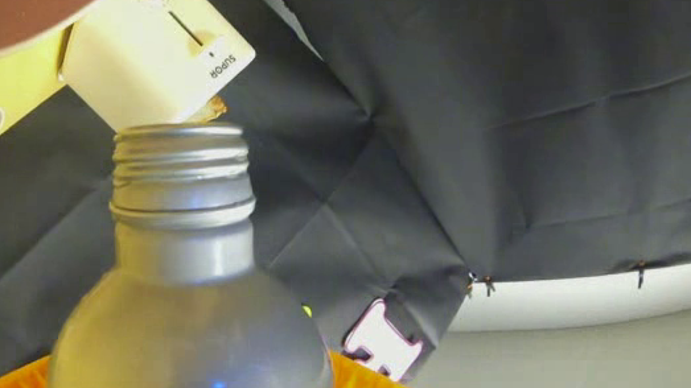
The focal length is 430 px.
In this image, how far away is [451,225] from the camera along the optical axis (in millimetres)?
1279

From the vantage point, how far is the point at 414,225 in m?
1.220

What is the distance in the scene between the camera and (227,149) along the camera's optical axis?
0.083m

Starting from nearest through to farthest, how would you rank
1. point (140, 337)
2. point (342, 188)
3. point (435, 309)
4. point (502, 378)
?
point (140, 337)
point (342, 188)
point (435, 309)
point (502, 378)

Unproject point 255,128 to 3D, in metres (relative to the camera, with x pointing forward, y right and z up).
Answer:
(0.826, -0.173, 0.147)

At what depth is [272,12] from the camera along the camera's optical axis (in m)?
0.886

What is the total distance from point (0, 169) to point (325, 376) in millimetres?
614

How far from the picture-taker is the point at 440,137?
40.65 inches

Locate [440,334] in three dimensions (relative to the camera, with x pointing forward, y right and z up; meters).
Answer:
(1.370, 0.350, -0.525)

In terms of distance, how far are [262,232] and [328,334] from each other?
34.5 cm

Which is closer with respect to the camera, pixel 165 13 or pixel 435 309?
pixel 165 13

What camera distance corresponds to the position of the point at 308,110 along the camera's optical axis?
0.936 meters

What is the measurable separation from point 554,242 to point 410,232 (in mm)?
446

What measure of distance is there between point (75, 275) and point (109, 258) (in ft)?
0.205

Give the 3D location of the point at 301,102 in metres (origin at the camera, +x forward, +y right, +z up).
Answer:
(0.925, -0.089, 0.228)

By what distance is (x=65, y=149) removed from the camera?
0.544 meters

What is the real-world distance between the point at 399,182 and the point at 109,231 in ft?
2.553

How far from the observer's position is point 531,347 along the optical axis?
2117 mm

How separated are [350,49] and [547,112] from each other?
0.463 m

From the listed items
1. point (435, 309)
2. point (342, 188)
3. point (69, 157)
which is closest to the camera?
point (69, 157)

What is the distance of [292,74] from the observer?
2.991ft

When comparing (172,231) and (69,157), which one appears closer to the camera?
(172,231)
